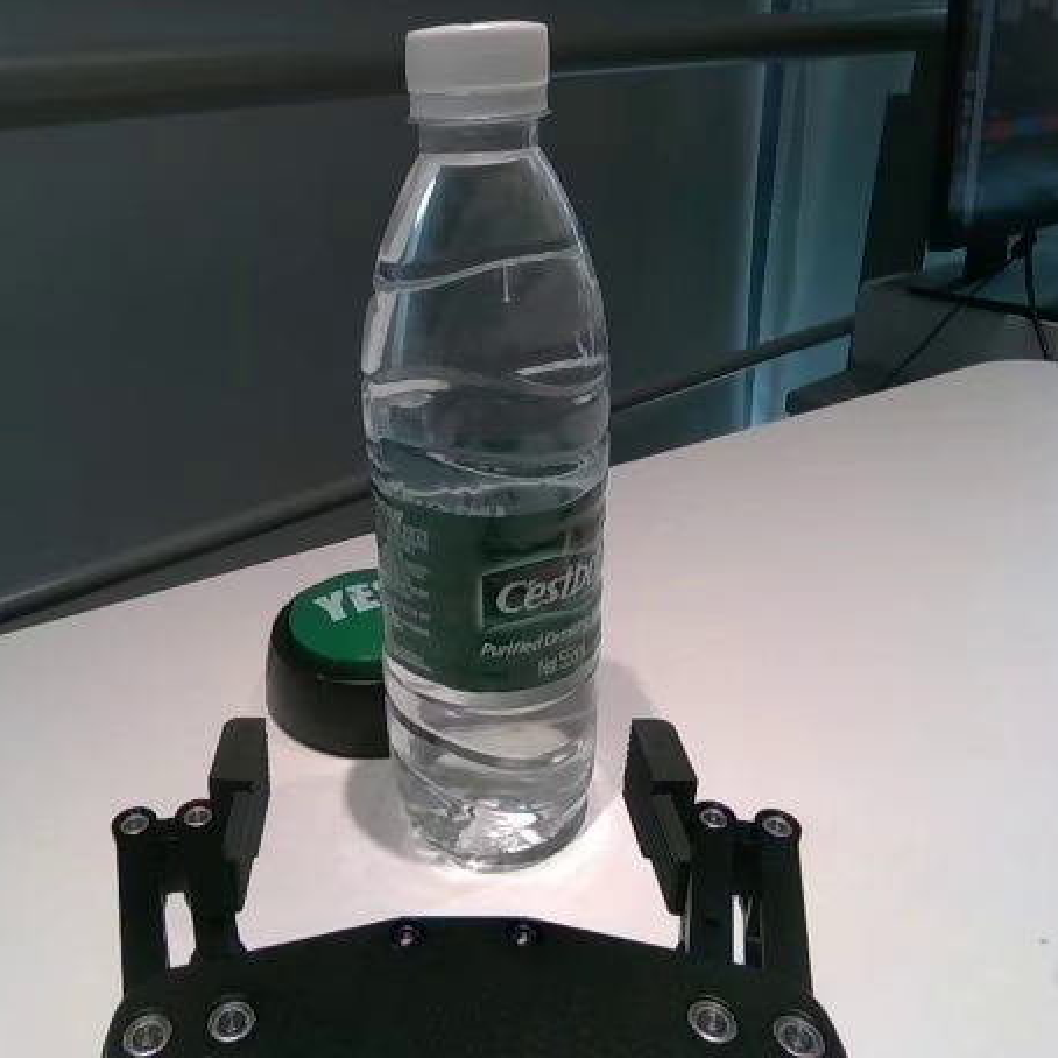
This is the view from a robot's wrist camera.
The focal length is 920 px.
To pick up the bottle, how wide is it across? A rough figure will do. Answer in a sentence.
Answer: A gripper closing on the bottle needs an opening of about 59mm.
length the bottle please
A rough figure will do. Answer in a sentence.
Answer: The estimated length of the bottle is 224mm.
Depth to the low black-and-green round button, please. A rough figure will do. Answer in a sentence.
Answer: In camera coordinates, the low black-and-green round button has a depth of 316mm.
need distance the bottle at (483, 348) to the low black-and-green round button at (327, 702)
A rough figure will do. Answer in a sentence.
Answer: distance from the bottle at (483, 348) to the low black-and-green round button at (327, 702) is roughly 157mm
